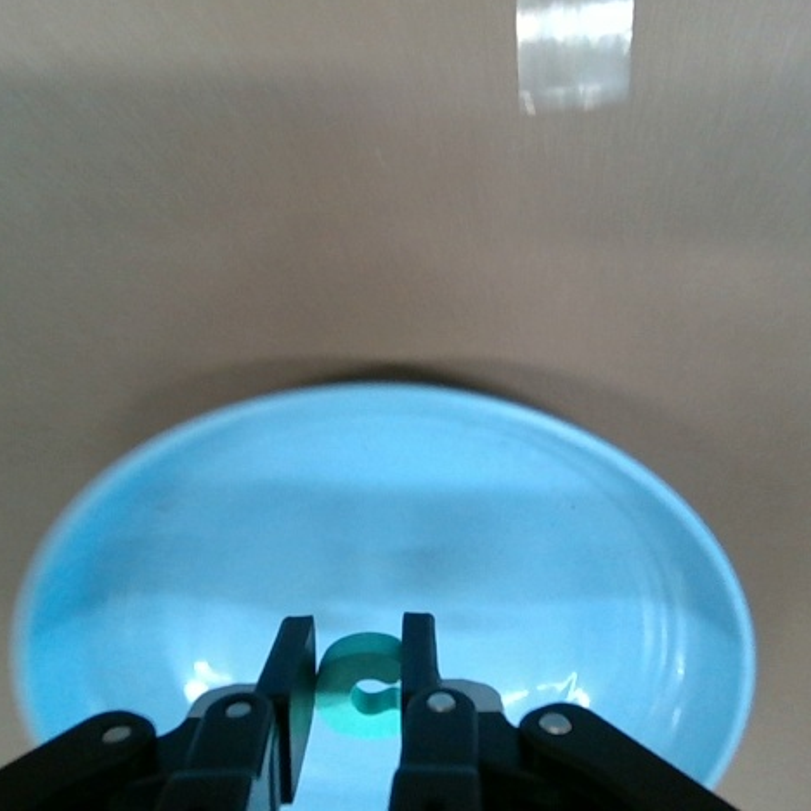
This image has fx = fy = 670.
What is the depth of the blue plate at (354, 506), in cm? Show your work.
Real size ~ 17.6 cm
Opposite edges: (43, 549), (745, 597)
Size in the image = sqrt((745 - 43)**2 + (597 - 549)**2) = 704 px
Distance = focal length * real size / size in the image = 670 * 17.6 / 704 = 16.8 cm
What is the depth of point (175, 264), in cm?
15.9
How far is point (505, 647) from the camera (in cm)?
20.0
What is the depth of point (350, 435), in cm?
16.9
